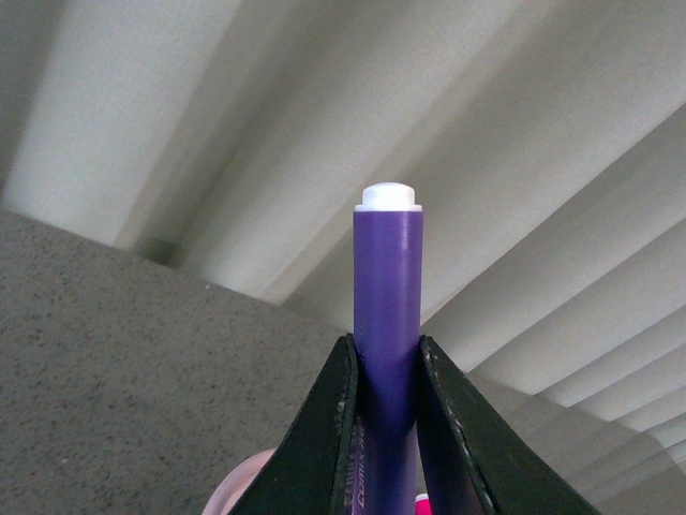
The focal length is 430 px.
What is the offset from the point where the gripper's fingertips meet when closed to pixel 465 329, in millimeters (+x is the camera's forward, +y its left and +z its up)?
(402, -136, -56)

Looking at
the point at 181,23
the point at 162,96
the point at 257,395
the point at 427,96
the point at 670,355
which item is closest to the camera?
the point at 181,23

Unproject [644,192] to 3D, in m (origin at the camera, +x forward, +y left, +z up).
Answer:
(0.403, -0.287, 0.068)

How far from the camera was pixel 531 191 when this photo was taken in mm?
362

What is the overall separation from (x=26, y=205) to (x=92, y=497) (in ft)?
0.682

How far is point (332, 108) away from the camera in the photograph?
0.985 ft

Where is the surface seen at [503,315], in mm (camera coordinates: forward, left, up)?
(491, -185, -60)

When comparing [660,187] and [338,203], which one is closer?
[338,203]

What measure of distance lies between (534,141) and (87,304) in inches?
13.93

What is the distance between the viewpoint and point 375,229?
87 mm

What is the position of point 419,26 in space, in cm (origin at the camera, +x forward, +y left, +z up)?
(26.4, -4.8, 14.7)

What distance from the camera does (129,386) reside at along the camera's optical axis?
0.256 m

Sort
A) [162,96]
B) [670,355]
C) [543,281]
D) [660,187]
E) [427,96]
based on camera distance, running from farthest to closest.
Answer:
[670,355] → [543,281] → [660,187] → [427,96] → [162,96]

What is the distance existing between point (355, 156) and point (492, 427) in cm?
25.8

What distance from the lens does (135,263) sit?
0.329 m

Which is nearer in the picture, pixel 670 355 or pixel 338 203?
pixel 338 203

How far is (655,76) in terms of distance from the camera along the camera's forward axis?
31.2 centimetres

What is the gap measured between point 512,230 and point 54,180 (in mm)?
360

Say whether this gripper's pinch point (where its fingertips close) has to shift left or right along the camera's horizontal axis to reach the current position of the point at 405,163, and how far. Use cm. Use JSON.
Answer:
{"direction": "right", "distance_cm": 4.3}

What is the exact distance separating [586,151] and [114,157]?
0.352m

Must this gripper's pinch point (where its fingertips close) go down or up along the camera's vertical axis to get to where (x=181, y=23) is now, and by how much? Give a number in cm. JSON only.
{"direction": "up", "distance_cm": 15.2}

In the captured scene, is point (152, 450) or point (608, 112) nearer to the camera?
point (152, 450)

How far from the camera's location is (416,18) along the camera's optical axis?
0.862 feet

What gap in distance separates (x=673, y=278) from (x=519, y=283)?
0.194 metres

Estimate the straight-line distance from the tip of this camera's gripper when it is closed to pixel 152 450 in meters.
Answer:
0.198

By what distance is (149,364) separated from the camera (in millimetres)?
276

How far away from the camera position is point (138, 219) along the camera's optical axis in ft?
1.051
